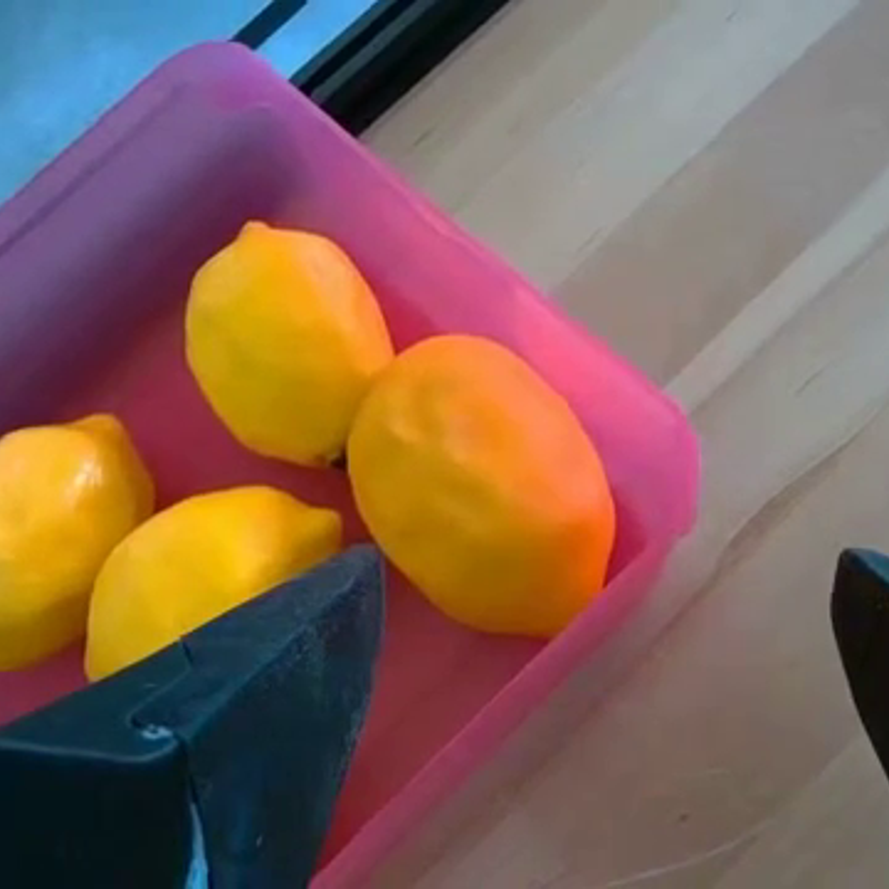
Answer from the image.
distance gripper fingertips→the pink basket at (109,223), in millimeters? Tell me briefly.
194 mm from the fingertips.
